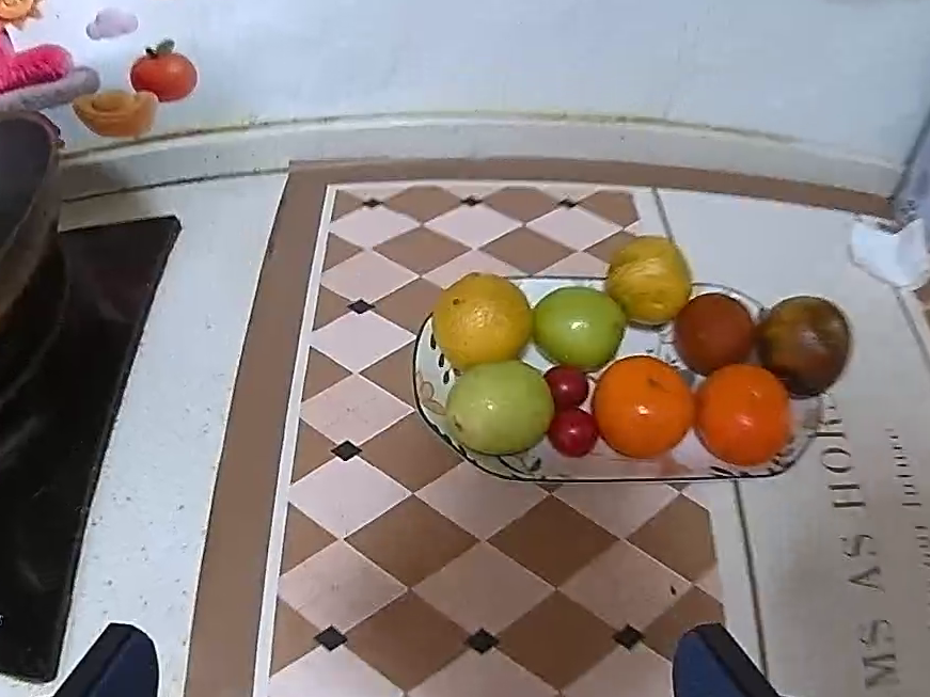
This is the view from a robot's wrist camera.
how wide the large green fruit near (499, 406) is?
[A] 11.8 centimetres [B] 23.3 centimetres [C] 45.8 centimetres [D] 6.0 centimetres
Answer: [D] 6.0 centimetres
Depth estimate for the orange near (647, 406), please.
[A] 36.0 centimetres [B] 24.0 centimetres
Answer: [A] 36.0 centimetres
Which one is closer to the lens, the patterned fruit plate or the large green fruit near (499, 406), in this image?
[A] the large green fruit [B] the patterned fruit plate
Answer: [A] the large green fruit
